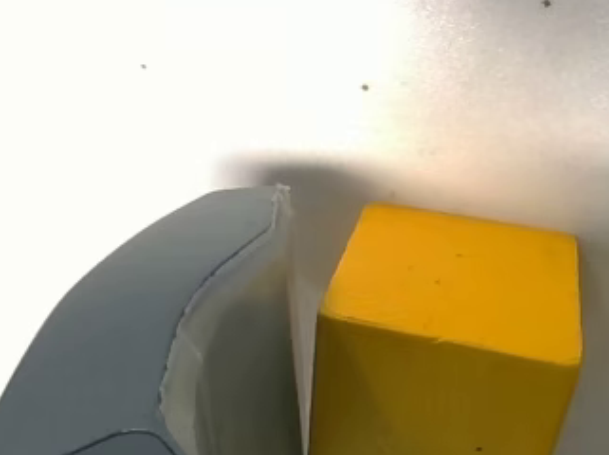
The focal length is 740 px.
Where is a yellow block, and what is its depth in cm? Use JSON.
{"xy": [448, 328], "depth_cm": 11.3}
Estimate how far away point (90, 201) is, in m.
0.168
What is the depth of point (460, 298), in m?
0.119
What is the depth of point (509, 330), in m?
0.113
